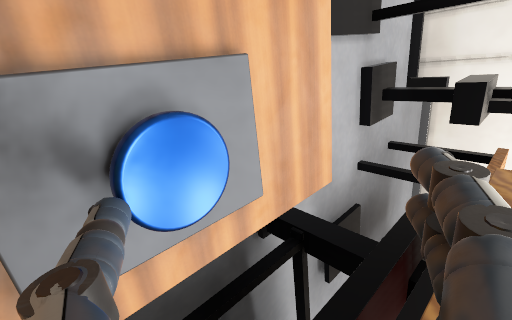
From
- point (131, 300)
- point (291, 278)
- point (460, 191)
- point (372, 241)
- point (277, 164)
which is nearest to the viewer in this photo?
point (460, 191)

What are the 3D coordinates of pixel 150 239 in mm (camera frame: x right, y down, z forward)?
(-74, 55, 183)

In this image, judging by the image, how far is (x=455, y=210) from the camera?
0.074 m

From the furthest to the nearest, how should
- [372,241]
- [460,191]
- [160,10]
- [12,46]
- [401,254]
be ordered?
[372,241]
[401,254]
[160,10]
[12,46]
[460,191]

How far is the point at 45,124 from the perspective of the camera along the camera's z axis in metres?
0.132

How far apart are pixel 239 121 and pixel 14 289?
0.572ft

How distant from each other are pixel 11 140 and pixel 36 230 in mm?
48

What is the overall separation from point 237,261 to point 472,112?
142.9 cm

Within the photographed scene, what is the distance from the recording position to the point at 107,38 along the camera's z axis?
0.502 feet

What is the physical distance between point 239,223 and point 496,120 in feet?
10.425

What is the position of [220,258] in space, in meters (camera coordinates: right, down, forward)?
(-0.166, 0.459, 1.221)

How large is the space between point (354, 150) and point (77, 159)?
197.3 centimetres

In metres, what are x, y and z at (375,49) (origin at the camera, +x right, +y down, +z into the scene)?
(0.848, -0.784, 1.857)

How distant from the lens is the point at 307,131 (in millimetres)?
303

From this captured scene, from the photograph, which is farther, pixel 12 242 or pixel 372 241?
pixel 372 241

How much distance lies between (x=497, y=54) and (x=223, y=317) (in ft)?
8.366

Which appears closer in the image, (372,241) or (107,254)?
(107,254)

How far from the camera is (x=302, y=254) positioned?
46.28 inches

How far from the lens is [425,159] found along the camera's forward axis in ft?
0.351

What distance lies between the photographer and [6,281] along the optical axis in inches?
5.62

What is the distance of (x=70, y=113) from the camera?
13.8cm

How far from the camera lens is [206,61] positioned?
0.609 ft

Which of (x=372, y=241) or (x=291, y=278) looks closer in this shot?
(x=372, y=241)
